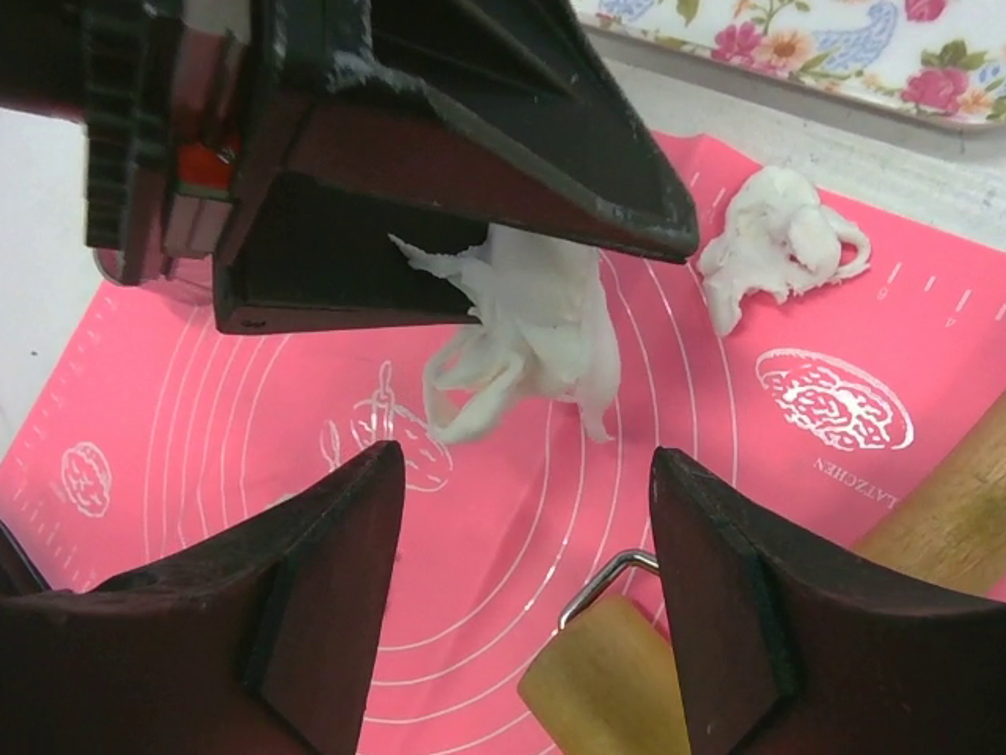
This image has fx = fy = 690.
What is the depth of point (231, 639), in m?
0.065
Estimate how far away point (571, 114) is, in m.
0.116
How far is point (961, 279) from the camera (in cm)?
18.9
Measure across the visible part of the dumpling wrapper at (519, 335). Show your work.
True span ~ 4.4 cm
Edge pixels: (444, 344), (613, 326)
Span in pixels = sqrt((613 - 444)**2 + (344 - 326)**2) = 170 px
